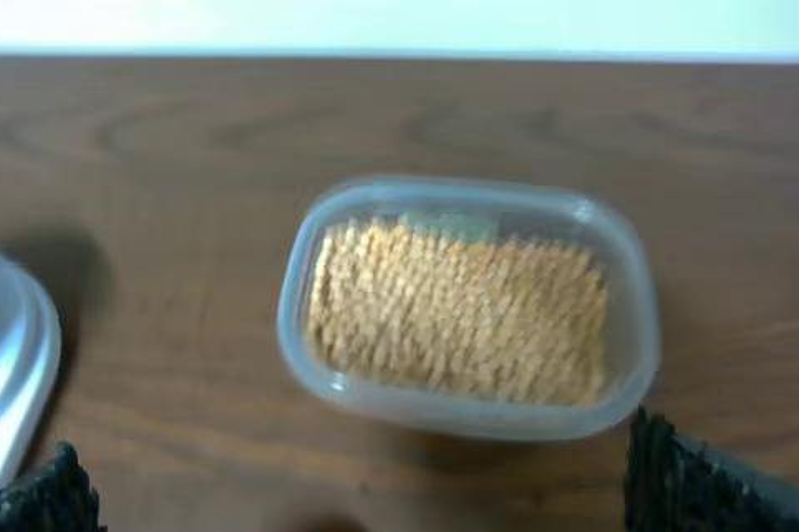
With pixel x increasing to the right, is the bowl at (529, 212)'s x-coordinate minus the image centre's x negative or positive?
positive
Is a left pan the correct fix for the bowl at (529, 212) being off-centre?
no
